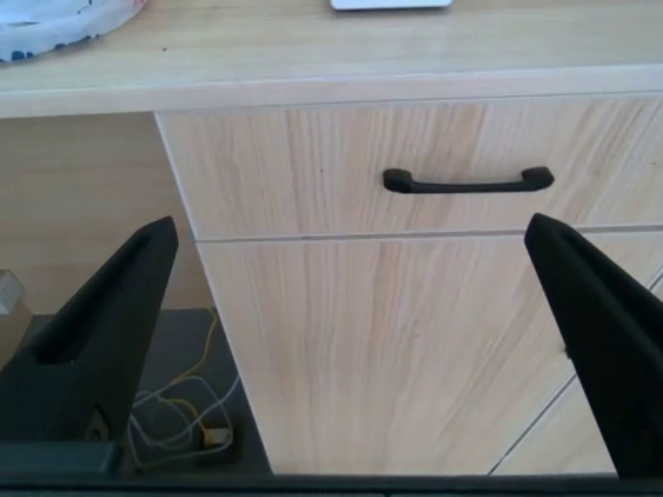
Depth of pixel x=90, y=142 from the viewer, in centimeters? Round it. 85
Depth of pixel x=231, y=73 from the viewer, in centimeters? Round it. 30
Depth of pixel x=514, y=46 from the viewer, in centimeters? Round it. 32
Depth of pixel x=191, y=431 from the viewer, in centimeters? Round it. 107
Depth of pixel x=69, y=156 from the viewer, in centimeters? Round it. 87
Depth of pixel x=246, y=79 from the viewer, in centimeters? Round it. 30
